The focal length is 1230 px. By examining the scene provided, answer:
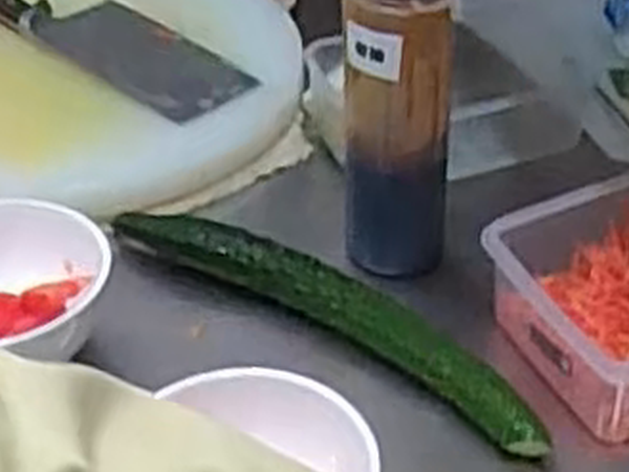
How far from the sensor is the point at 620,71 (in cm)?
104.4

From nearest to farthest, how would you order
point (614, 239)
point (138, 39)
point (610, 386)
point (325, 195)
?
point (610, 386), point (614, 239), point (325, 195), point (138, 39)

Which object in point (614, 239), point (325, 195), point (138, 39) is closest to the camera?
point (614, 239)

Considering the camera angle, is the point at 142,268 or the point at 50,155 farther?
the point at 50,155

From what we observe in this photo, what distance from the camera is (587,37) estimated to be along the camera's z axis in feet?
3.503

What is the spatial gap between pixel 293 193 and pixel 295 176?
1.3 cm

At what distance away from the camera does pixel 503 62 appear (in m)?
1.090

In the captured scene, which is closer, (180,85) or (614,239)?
(614,239)

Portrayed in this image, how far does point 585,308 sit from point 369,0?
22.6 centimetres

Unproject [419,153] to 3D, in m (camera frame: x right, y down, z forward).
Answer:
(0.070, -0.055, 0.820)

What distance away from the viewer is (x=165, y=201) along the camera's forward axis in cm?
92.9

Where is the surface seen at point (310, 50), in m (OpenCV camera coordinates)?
(-0.003, -0.142, 0.945)

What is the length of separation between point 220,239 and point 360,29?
0.179 m

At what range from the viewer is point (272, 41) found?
3.669 ft

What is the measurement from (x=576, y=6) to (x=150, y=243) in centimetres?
47.7

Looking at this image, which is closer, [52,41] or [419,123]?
[419,123]

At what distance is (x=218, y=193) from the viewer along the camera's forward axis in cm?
93.5

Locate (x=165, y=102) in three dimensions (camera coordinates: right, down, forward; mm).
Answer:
(-116, -104, 968)

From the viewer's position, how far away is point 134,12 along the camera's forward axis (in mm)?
1108

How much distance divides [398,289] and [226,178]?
180 mm

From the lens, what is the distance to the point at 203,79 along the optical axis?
0.992m

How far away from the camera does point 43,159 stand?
1.003 metres

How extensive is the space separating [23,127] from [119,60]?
0.313 feet
